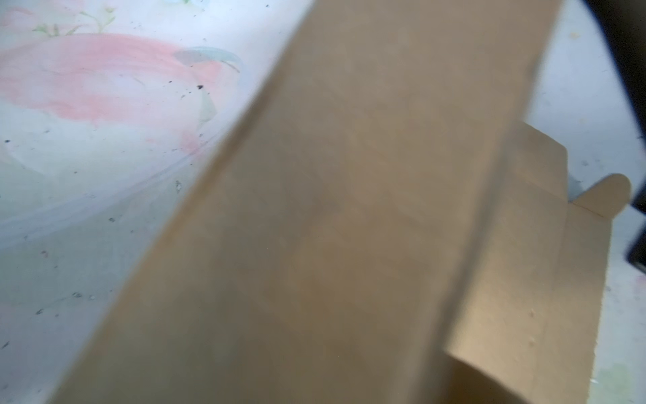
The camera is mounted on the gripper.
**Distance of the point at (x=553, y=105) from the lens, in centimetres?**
I'd estimate 23.0cm.

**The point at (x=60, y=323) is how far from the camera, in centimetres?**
Somewhere near 14.5cm.

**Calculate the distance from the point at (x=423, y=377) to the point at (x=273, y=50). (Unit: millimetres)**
The distance is about 269mm.

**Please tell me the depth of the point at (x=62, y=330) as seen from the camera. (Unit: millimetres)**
About 144mm.

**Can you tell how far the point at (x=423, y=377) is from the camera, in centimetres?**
Approximately 15.0cm.

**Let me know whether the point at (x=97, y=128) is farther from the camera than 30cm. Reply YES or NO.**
NO

